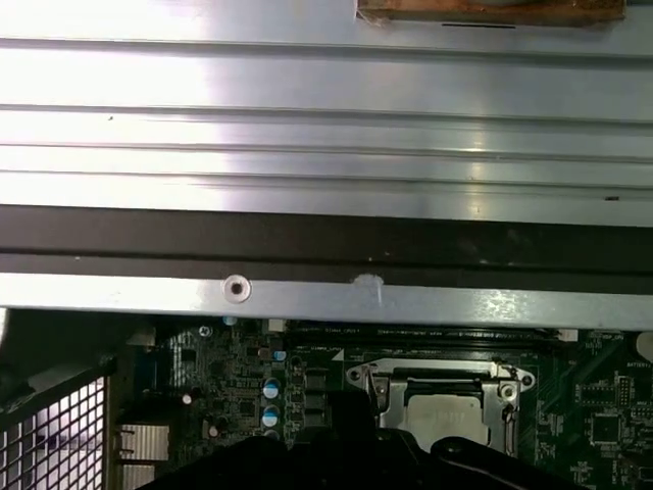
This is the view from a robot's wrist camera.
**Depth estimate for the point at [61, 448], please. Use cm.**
15.3 centimetres.

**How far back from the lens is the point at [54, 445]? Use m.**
0.148 metres.

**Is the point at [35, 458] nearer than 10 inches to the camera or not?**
Yep.

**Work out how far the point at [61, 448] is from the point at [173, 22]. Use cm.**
23.1 centimetres.

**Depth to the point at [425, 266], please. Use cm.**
7.1 centimetres.

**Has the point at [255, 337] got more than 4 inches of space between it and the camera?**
Yep.

